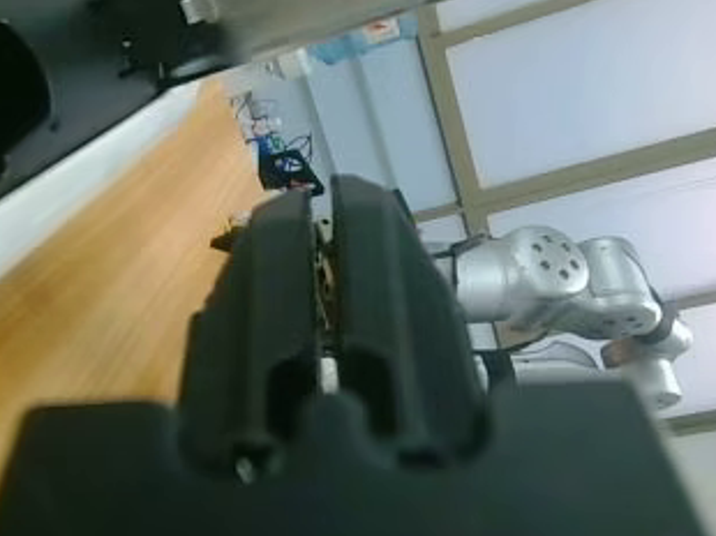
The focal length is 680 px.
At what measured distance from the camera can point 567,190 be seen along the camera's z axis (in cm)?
288.2

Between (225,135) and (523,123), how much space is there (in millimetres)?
2008

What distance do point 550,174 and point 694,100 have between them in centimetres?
57.5

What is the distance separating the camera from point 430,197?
290.9 cm

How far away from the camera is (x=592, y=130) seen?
276.3 cm

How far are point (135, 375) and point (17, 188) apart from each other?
1.507ft

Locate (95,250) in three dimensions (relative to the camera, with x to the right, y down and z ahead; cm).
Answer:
(-22.6, -1.5, 57.6)

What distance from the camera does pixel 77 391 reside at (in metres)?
0.51

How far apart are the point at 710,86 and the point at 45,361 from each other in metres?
2.79

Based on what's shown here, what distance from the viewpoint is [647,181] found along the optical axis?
2853mm

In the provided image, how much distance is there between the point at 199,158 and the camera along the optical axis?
85.6 cm

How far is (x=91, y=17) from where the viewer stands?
0.20 meters

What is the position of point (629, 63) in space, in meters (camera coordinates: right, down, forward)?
(1.012, -0.767, 2.642)

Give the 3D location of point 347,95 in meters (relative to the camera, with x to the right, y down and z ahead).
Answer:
(-0.043, -0.682, 2.704)

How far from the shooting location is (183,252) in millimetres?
745

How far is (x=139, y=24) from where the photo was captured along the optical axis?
22.2 cm
